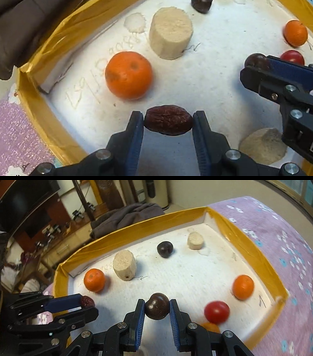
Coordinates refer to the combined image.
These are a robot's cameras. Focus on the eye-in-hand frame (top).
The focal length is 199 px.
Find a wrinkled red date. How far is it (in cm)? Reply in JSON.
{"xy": [169, 123], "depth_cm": 11.4}
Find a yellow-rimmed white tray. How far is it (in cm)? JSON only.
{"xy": [92, 4], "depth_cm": 13.6}
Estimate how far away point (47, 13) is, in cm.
45.0
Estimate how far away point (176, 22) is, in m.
0.16
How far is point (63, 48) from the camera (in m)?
0.13
